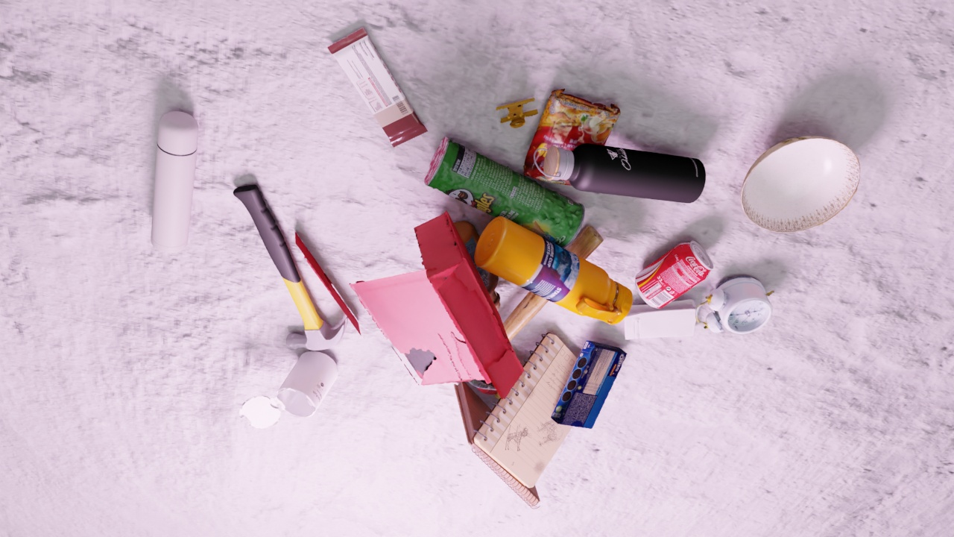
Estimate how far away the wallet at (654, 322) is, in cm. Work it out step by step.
Edge pixels: (622, 323), (696, 317)
Physical size across the line of sight ≈ 12.0 cm
Size in the image = √((696 − 622)² + (323 − 317)²) = 74 px
Focal length ≈ 680 px
Distance = focal length × physical size ÷ size in the image = 680 × 12.0 ÷ 74 = 110.3 cm
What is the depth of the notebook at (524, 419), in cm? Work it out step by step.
Edge pixels: (575, 357), (499, 465)
Physical size across the line of sight ≈ 22.3 cm
Size in the image = √((575 − 499)² + (465 − 357)²) = 132 px
Distance = focal length × physical size ÷ size in the image = 680 × 22.3 ÷ 132 = 114.9 cm
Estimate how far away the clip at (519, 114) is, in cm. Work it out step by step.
Edge pixels: (500, 120), (538, 110)
Physical size across the line of sight ≈ 5.0 cm
Size in the image = √((538 − 500)² + (120 − 110)²) = 39 px
Distance = focal length × physical size ÷ size in the image = 680 × 5.0 ÷ 39 = 87.2 cm
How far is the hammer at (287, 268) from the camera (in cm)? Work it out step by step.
Edge pixels: (233, 191), (332, 346)
Physical size across the line of sight ≈ 29.2 cm
Size in the image = √((332 − 233)² + (346 − 191)²) = 184 px
Distance = focal length × physical size ÷ size in the image = 680 × 29.2 ÷ 184 = 107.9 cm
